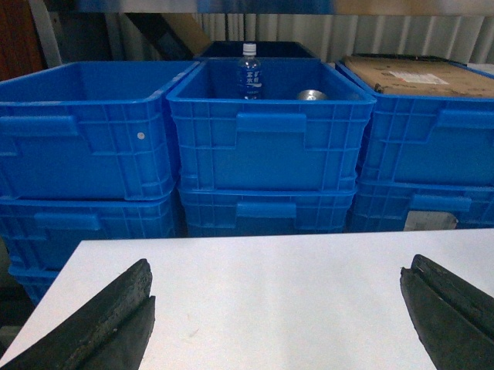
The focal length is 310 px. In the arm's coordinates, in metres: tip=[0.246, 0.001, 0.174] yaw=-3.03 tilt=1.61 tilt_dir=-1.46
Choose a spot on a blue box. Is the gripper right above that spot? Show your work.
Blue box: at (279, 142)
Going straight down, the gripper lands: below the picture
Gap right in the picture ≈ 0.031 m
Gap up in the picture ≈ 0.388 m
Picture right, in the arm's axes = (cos(yaw), sin(yaw)) = (cos(-3.03), sin(-3.03)) = (-0.994, -0.111)
Picture up, in the arm's axes = (-sin(yaw), cos(yaw)) = (0.111, -0.994)
Move = gap right × picture right + gap up × picture up = 0.031 × (-0.994, -0.111) + 0.388 × (0.111, -0.994) = (0.012, -0.389) m
Target = tip + move = (0.246, 0.001) + (0.012, -0.389) = (0.258, -0.388) m
Distance to move = √(0.012² + (-0.389)²) = 0.389 m
Lined up (within 0.02 m)? 0.389 ≥ 0.02, so no
